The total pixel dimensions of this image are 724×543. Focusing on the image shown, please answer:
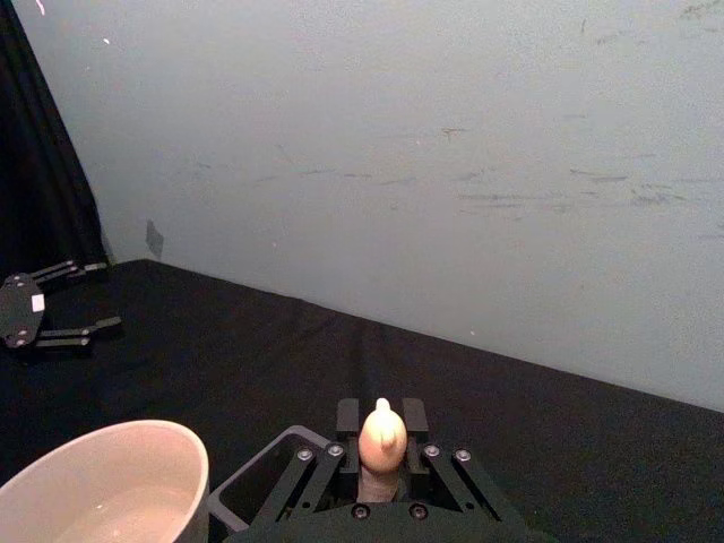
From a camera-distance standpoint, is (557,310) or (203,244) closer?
(557,310)

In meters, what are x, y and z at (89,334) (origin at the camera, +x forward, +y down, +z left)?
(0.351, 0.050, 0.214)

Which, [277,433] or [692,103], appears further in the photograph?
[277,433]

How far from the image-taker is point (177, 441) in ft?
0.953

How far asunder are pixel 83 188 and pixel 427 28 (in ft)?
2.646

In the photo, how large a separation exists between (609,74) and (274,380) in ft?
1.268

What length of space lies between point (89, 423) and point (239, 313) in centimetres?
21.7

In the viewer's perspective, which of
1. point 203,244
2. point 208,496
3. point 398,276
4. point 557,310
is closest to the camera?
point 208,496

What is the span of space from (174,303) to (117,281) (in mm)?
193

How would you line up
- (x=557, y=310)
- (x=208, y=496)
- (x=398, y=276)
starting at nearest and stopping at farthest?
(x=208, y=496) < (x=557, y=310) < (x=398, y=276)

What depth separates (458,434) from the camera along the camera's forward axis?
0.356 m

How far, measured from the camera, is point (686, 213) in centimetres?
31.2

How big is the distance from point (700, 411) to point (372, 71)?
1.299 ft

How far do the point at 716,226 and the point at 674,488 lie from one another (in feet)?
0.584

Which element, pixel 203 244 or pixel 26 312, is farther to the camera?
pixel 203 244

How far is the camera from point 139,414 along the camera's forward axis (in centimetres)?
42.5

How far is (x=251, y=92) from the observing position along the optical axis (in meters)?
0.525

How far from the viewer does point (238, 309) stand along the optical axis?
609 millimetres

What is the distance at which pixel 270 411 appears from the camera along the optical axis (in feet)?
1.334

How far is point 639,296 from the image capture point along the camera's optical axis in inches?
13.86

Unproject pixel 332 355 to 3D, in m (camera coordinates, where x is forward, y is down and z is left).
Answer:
(0.479, 0.090, 0.030)

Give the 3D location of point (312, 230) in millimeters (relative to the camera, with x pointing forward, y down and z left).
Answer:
(553, -52, 58)

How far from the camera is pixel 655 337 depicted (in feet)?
1.170
